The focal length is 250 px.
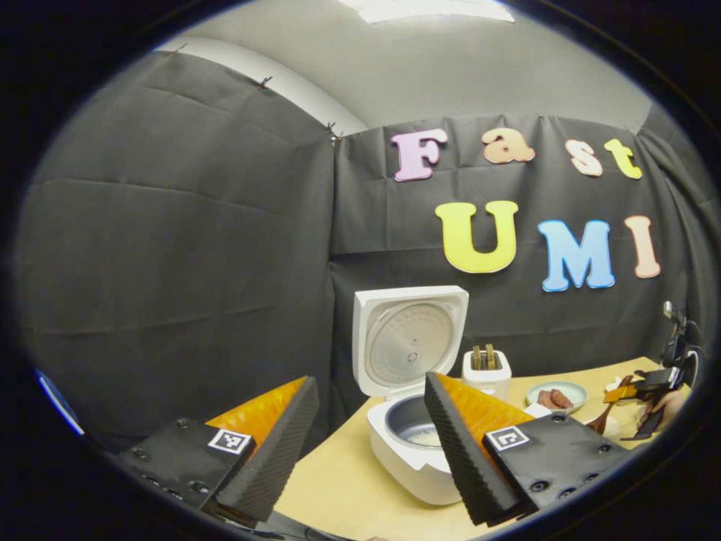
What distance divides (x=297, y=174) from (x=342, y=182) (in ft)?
0.996

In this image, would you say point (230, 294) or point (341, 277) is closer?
point (230, 294)

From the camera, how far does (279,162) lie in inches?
36.72

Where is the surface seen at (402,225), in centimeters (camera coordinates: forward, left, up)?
(105.6, -19.1, 23.0)

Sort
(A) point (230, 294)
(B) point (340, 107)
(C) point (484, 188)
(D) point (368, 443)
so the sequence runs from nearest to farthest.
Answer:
(D) point (368, 443) → (A) point (230, 294) → (C) point (484, 188) → (B) point (340, 107)

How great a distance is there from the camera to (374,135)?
1.220 meters

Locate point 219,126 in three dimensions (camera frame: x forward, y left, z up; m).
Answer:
(0.639, 0.542, 0.624)

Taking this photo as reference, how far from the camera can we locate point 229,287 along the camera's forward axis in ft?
2.329

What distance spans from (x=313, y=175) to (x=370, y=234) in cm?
46.5

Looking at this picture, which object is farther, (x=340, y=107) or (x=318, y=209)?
(x=340, y=107)

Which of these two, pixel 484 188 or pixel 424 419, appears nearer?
pixel 424 419

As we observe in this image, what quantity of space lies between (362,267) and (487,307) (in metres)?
0.591

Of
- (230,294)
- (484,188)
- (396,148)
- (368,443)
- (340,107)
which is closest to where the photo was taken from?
(368,443)

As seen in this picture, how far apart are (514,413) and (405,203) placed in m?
1.093

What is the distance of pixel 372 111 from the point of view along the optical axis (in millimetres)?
2438

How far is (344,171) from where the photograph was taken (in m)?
1.268

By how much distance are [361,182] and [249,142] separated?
24.68 inches

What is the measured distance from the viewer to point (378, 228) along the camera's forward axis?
110.8cm

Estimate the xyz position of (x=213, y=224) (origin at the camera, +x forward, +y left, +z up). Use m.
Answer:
(0.667, 0.480, 0.172)

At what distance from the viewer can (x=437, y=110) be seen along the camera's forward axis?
7.095 ft

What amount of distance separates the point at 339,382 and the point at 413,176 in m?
1.241

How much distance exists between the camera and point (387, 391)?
0.466m

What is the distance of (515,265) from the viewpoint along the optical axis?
823mm
